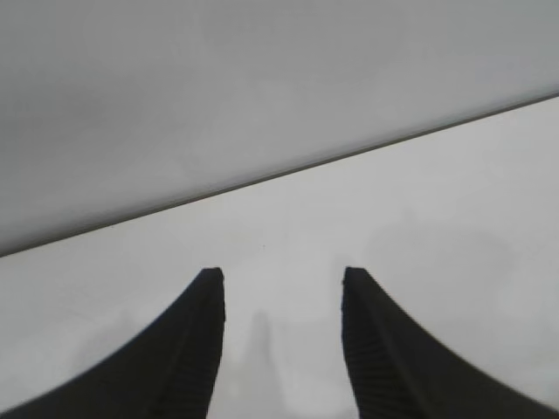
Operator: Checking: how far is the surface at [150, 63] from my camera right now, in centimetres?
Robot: 20.3 cm.
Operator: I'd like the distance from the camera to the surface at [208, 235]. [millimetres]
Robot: 293 mm.
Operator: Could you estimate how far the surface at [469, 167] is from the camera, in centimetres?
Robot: 34.1 cm.
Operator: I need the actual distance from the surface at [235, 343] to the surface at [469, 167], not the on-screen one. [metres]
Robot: 0.214 m.
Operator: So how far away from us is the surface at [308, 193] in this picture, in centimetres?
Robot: 31.5 cm.
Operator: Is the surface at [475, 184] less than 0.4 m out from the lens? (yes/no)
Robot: Yes.
